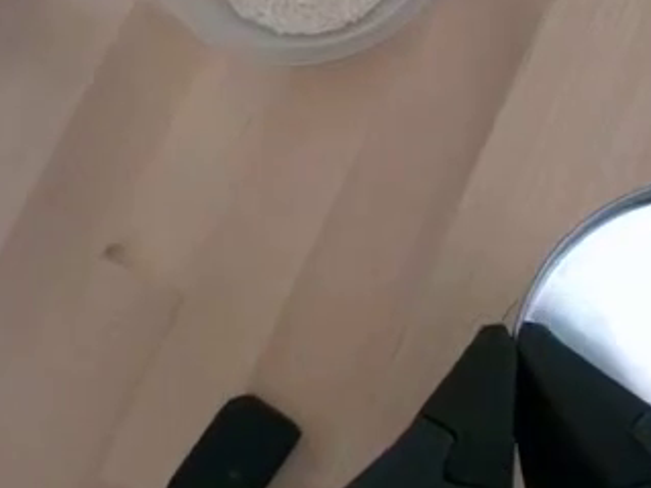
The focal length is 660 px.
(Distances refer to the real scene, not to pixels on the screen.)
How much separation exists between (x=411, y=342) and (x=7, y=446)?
25.4 cm

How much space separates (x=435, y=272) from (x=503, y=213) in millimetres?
28

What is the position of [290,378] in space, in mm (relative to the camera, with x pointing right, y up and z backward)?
(-16, -70, -345)

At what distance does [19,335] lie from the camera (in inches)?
14.28

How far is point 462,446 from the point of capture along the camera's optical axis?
0.063 m

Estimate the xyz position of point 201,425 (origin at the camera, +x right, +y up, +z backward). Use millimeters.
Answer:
(-61, -93, -348)

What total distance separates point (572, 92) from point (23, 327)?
296mm

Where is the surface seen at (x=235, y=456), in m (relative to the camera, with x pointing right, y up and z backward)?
(-0.041, -0.101, -0.322)

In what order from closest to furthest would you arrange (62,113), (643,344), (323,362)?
1. (643,344)
2. (323,362)
3. (62,113)

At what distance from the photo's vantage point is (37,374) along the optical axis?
1.180 feet

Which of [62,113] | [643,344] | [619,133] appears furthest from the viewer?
[62,113]

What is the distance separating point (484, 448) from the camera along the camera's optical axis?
2.46 inches

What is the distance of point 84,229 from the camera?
36.5 centimetres

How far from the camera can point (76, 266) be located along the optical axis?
0.364m

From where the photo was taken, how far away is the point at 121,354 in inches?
14.02

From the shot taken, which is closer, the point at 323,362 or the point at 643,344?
the point at 643,344

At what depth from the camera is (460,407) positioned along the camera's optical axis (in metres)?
0.072

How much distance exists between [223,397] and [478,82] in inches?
8.42

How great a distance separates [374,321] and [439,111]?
0.118 m

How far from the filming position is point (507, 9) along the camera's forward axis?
35.2 centimetres

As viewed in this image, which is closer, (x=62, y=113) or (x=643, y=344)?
(x=643, y=344)

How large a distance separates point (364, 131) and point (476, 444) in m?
0.301
